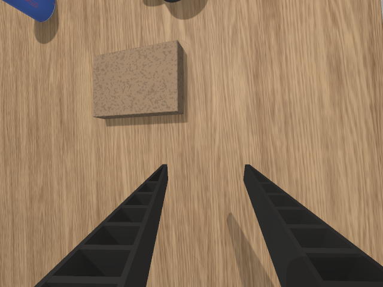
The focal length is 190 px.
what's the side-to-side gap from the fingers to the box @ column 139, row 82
9.6 cm to the left.
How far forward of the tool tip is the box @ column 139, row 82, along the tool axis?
About 16.7 cm, forward only.
